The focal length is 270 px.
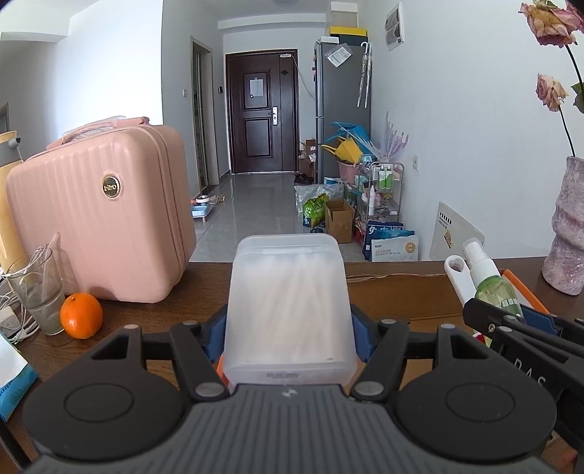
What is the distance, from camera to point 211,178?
3.723 m

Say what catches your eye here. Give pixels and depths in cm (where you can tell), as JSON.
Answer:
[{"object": "pink suitcase", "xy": [98, 215], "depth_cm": 26.9}, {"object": "vase", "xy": [567, 233]}, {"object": "swab box", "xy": [288, 302], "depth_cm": 12.0}, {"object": "dark entry door", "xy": [260, 113], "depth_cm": 413.2}]

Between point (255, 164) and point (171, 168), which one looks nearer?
point (171, 168)

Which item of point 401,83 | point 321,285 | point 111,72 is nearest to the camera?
point 321,285

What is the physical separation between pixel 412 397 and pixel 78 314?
0.362 m

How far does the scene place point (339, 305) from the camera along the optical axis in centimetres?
11.9

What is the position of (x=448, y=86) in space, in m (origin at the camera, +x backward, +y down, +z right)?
(-1.034, -0.787, 0.791)

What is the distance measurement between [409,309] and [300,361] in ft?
0.827

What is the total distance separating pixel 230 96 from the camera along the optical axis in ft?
13.118

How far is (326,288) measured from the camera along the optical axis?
12.5 centimetres

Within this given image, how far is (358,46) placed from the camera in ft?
7.248

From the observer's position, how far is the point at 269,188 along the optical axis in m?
3.672

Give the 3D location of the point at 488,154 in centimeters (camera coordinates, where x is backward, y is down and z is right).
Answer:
(-83.5, -35.2, 78.6)

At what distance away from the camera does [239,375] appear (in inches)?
3.95

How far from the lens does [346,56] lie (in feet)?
7.429

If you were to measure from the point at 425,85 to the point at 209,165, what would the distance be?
3073 mm

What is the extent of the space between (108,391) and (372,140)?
2.835 meters

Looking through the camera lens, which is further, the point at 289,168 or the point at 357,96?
the point at 289,168
